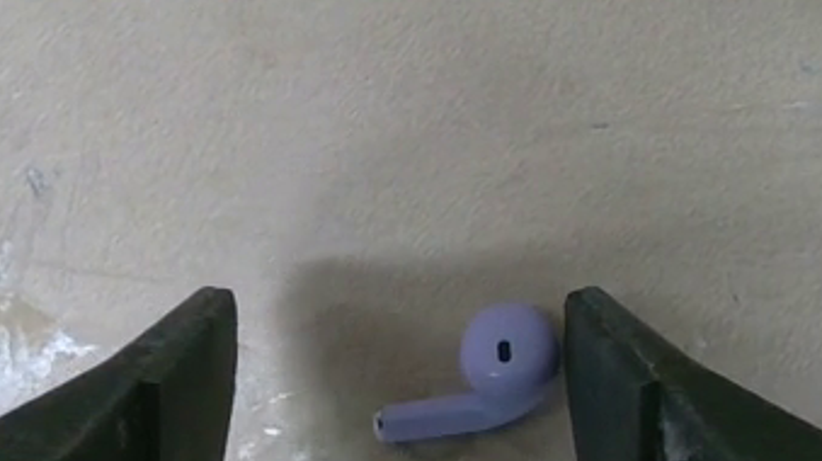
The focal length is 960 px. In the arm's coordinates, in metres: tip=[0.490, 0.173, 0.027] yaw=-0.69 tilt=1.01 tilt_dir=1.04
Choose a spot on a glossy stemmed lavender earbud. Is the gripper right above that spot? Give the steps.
Glossy stemmed lavender earbud: pixel (488, 365)
Going straight down, the gripper lands at: (417, 310)
Offset right in the picture ≈ 0.013 m
Offset up in the picture ≈ -0.009 m
Picture right, in the arm's axes = (cos(yaw), sin(yaw)) = (cos(-0.69), sin(-0.69)) = (0.771, -0.637)
Picture up, in the arm's axes = (-sin(yaw), cos(yaw)) = (0.637, 0.771)
Move = offset right × picture right + offset up × picture up = 0.013 × (0.771, -0.637) + (-0.009) × (0.637, 0.771) = (0.004, -0.015) m
Target = tip + move = (0.490, 0.173) + (0.004, -0.015) = (0.494, 0.158) m
Length of the move = √(0.004² + (-0.015)²) = 0.016 m
Lined up (within 0.02 m)? 0.016 < 0.02, so yes
